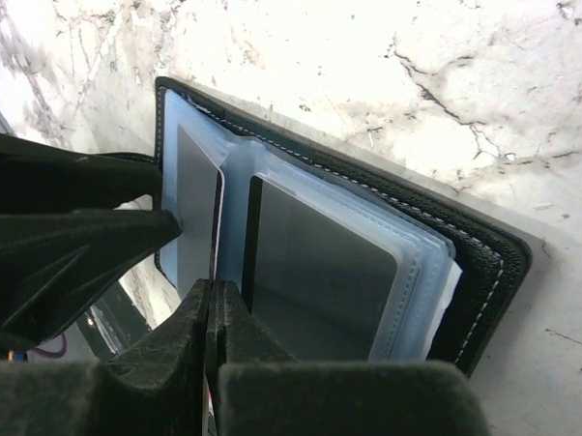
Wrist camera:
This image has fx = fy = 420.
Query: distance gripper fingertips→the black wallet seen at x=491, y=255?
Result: 3.4 inches.
